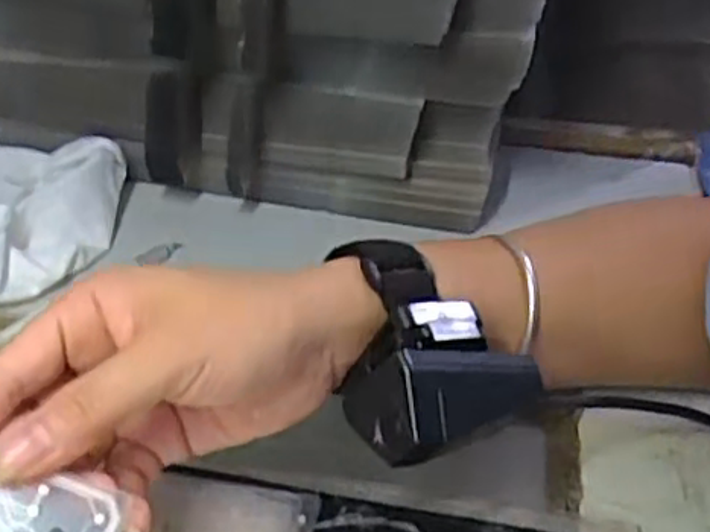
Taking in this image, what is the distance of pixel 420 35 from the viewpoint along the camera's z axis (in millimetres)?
443

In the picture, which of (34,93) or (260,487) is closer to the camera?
(260,487)

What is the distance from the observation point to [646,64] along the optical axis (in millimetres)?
584

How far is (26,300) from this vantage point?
45.1cm

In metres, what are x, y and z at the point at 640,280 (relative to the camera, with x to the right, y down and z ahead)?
(0.117, 0.006, 0.362)

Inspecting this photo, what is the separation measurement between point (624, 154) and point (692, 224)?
8.88 inches

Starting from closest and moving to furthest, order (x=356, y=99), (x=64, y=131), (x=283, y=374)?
(x=283, y=374) → (x=356, y=99) → (x=64, y=131)

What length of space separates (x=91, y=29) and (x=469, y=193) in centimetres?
22.7

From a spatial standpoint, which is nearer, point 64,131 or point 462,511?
point 462,511

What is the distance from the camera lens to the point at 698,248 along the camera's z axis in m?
0.364

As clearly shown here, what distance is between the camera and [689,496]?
354 millimetres

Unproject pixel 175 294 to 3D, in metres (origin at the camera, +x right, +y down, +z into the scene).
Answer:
(-0.057, 0.009, 0.282)

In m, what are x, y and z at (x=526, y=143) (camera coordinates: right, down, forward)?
(0.117, -0.084, 0.600)

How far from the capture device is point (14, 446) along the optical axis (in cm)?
25.9

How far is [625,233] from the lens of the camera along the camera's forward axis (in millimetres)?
376

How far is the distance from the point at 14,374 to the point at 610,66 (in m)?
0.441

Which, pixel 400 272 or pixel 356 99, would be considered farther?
pixel 356 99

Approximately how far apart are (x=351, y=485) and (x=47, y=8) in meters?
0.309

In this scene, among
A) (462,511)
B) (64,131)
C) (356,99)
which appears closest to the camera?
(462,511)

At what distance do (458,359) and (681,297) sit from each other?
0.391 ft

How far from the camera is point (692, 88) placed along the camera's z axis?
60.0 centimetres

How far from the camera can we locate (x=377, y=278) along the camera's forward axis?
315 mm

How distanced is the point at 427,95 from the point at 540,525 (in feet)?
0.762
